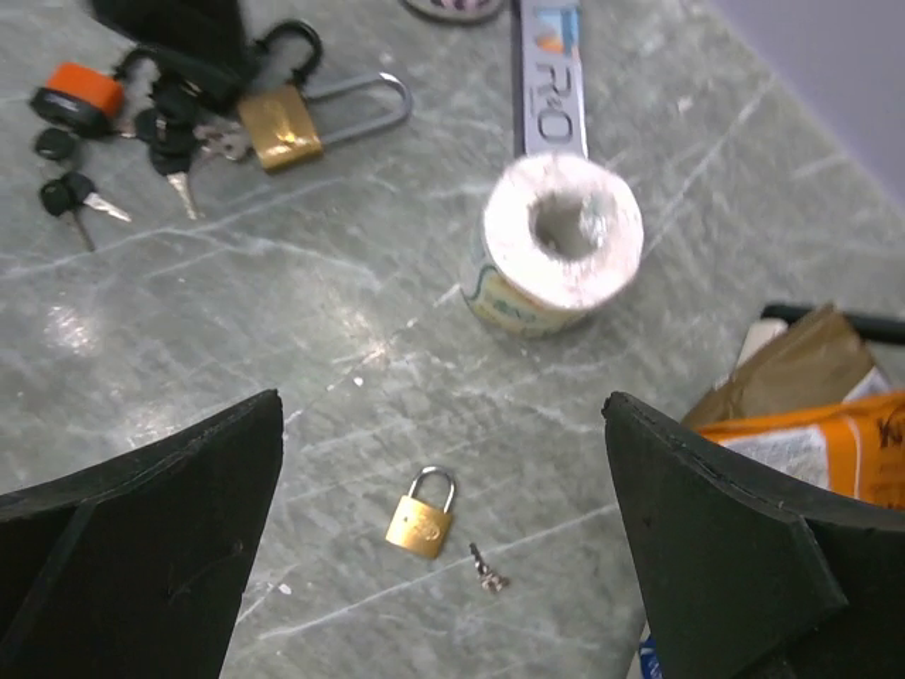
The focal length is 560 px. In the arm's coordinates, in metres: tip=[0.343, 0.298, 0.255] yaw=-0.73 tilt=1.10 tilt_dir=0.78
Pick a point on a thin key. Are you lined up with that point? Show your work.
Thin key: at (58, 201)
Going straight down, the gripper lands at: (414, 440)
Error right in the image ≈ -0.248 m
Error up in the image ≈ 0.157 m
Image right, in the arm's axes = (cos(yaw), sin(yaw)) = (cos(-0.73), sin(-0.73)) = (0.745, -0.667)
Image up, in the arm's axes = (-sin(yaw), cos(yaw)) = (0.667, 0.745)
Move = error right · image right + error up · image up = -0.248 · (0.745, -0.667) + 0.157 · (0.667, 0.745) = (-0.080, 0.282) m
Target = tip + move = (0.343, 0.298) + (-0.080, 0.282) = (0.263, 0.580) m
Distance to move = √((-0.080)² + 0.282²) = 0.293 m
Lined up (within 0.02 m)? 0.293 ≥ 0.02, so no
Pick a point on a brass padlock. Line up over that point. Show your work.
Brass padlock: at (419, 526)
Going straight down, the gripper lands at: (414, 440)
Error right in the image ≈ 0.004 m
Error up in the image ≈ -0.057 m
Image right, in the arm's axes = (cos(yaw), sin(yaw)) = (cos(-0.73), sin(-0.73)) = (0.745, -0.667)
Image up, in the arm's axes = (-sin(yaw), cos(yaw)) = (0.667, 0.745)
Move = error right · image right + error up · image up = 0.004 · (0.745, -0.667) + (-0.057) · (0.667, 0.745) = (-0.035, -0.045) m
Target = tip + move = (0.343, 0.298) + (-0.035, -0.045) = (0.308, 0.253) m
Distance to move = √((-0.035)² + (-0.045)²) = 0.057 m
Lined up to begin with (within 0.02 m)? 0.057 ≥ 0.02, so no
